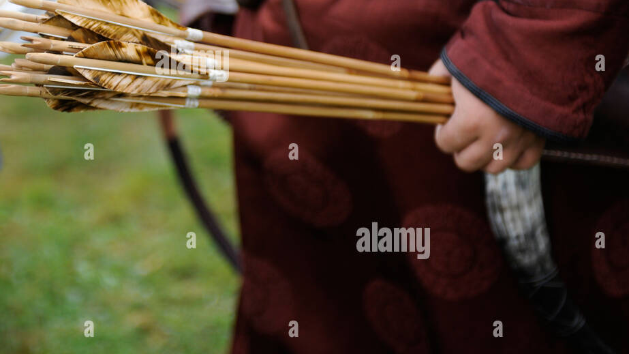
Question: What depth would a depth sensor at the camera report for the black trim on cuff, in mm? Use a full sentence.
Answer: The estimated depth of the black trim on cuff from the camera is 1106 mm.

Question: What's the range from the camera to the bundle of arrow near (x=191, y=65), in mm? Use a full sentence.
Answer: The bundle of arrow near (x=191, y=65) sits 1075 mm from the camera.

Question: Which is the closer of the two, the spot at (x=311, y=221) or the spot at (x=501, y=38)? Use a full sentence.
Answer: When the spot at (x=311, y=221) and the spot at (x=501, y=38) are compared by distance to the camera, the closer is the spot at (x=501, y=38).

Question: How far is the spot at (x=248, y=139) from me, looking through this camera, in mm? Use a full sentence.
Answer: The spot at (x=248, y=139) has a depth from the camera of 1354 mm.

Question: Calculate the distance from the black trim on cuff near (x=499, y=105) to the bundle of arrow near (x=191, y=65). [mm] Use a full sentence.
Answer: The distance from the black trim on cuff near (x=499, y=105) to the bundle of arrow near (x=191, y=65) is 268 mm.

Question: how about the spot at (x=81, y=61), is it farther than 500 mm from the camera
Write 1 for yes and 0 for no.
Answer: 1

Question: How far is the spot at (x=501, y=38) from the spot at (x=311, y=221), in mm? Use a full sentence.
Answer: The distance from the spot at (x=501, y=38) to the spot at (x=311, y=221) is 307 mm.

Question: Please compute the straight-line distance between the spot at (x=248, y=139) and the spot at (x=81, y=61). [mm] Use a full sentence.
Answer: The straight-line distance between the spot at (x=248, y=139) and the spot at (x=81, y=61) is 363 mm.

